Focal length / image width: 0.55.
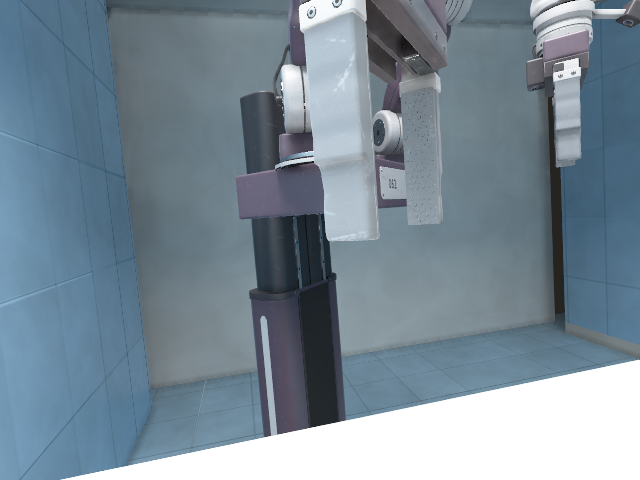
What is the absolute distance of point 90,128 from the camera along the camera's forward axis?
159.9cm

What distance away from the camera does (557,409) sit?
289 millimetres

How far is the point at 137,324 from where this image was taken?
79.04 inches

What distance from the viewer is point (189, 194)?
237.0cm

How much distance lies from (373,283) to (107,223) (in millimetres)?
1756

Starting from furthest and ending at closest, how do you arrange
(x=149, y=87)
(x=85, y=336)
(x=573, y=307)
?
1. (x=573, y=307)
2. (x=149, y=87)
3. (x=85, y=336)

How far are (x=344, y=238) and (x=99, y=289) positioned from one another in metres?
1.672

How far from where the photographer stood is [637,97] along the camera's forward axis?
84.43 inches

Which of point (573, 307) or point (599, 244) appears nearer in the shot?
point (599, 244)

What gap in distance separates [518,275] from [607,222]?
0.752 metres

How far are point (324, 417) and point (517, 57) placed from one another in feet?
10.262

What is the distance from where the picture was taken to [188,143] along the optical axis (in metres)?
2.352

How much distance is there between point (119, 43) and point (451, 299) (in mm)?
2890

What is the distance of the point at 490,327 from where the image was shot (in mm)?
2926

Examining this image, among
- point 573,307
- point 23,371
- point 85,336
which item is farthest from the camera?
point 573,307

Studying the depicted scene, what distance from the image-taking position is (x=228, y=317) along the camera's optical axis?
2467mm

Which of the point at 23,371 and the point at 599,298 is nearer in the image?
the point at 23,371

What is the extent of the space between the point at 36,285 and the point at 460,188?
2.646m

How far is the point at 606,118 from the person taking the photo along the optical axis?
233.2cm

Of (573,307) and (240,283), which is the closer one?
(240,283)

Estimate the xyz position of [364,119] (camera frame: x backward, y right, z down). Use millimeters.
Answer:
(-157, 19, -52)

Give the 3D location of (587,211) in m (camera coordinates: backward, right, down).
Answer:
(-2.518, 1.864, -0.199)

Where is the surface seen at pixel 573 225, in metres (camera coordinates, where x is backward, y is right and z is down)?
(-2.633, 1.848, -0.106)
